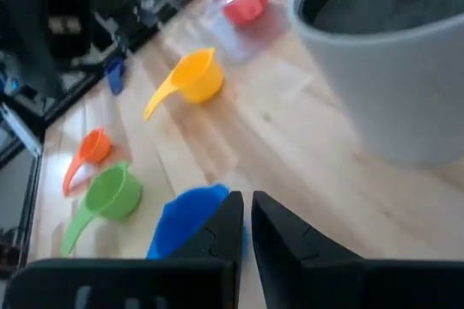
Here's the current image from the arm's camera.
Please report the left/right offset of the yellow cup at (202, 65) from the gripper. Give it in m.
0.04 meters left.
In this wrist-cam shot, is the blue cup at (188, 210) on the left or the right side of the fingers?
Left.
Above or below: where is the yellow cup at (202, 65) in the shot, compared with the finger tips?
Above.
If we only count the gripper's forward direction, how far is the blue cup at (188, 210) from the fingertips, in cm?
Roughly 13 centimeters.
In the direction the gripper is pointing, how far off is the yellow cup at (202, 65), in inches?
Roughly 14 inches.
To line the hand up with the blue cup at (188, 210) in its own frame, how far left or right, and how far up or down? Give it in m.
0.04 meters left, then 0.08 meters down.
